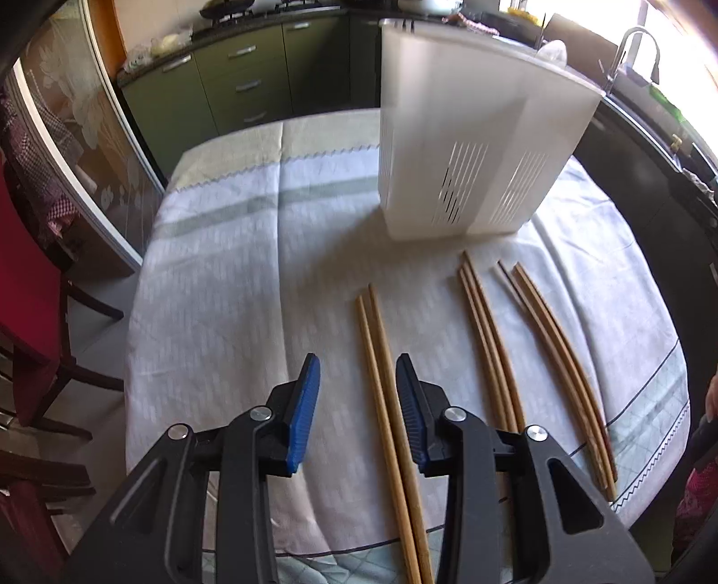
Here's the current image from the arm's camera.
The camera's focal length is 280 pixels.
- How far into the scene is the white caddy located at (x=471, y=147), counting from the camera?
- Approx. 134 millimetres
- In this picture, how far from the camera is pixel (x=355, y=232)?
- Approx. 221 millimetres
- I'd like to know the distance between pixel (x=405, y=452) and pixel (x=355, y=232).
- Approx. 166 millimetres
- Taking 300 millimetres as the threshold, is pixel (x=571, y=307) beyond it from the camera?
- No
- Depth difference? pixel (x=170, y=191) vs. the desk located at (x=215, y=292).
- Approx. 57 millimetres
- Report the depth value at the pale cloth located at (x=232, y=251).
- Approx. 212 millimetres
